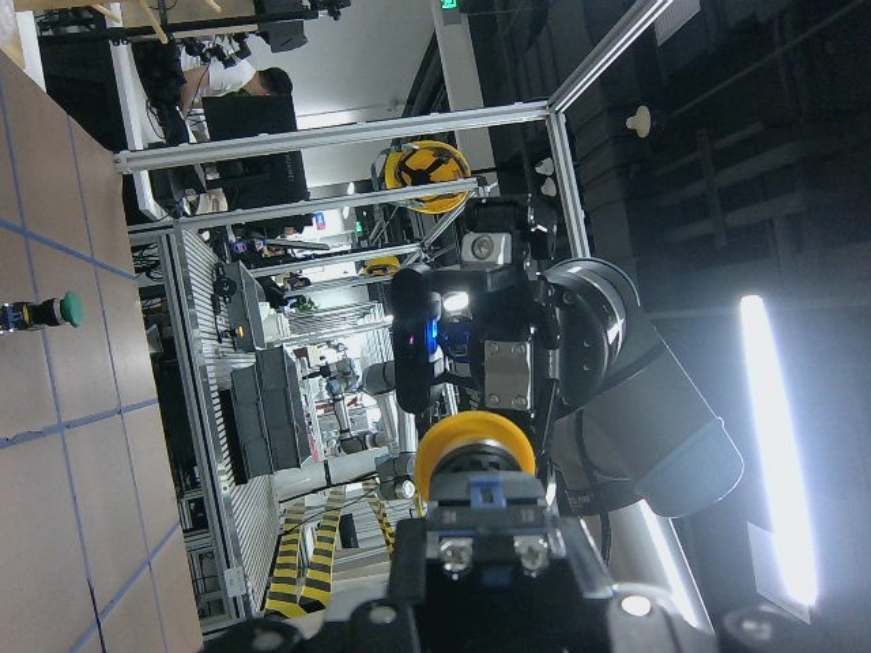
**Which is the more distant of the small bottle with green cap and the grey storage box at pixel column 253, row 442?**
the grey storage box

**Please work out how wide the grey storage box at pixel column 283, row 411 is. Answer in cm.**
about 12.3 centimeters

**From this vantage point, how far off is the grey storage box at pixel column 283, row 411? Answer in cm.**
about 196.5 centimeters

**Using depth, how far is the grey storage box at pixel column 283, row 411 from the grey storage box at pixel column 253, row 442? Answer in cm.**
about 12.8 centimeters

